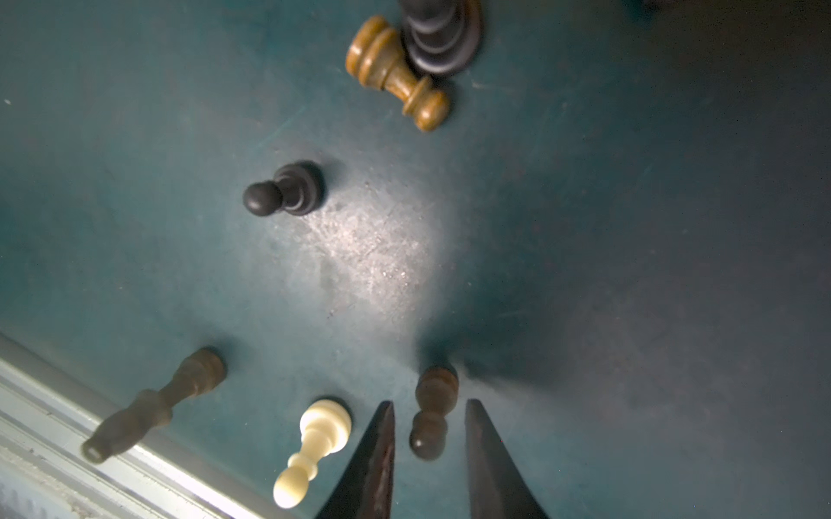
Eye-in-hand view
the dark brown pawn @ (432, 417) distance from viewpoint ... 9.8 cm
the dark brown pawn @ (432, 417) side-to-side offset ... 0.4 cm right
